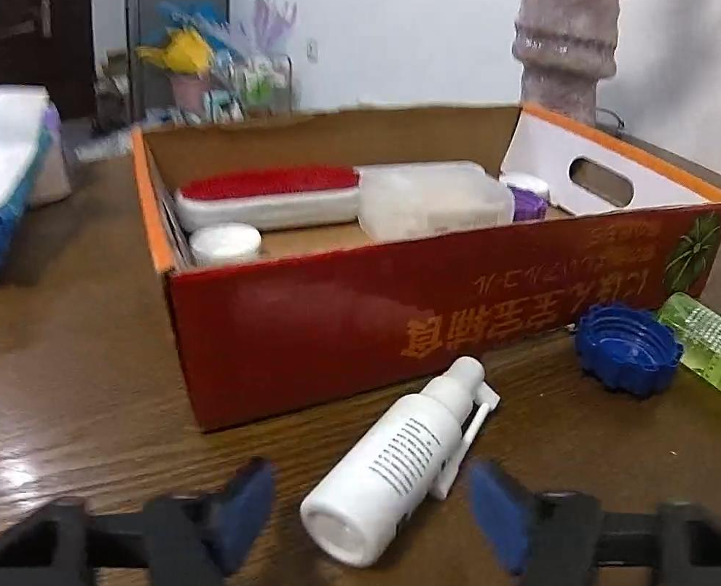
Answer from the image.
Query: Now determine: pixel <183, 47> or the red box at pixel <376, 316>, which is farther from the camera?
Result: Probably pixel <183, 47>.
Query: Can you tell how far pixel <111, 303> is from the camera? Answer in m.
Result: Roughly 0.280 m.
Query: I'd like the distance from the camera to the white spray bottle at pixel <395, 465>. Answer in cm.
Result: Roughly 16.2 cm from the viewpoint.
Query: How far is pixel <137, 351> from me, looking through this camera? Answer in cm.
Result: Looks like 24.5 cm.
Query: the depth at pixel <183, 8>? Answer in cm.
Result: Close to 226.4 cm.
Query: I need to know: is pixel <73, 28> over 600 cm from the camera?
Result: no
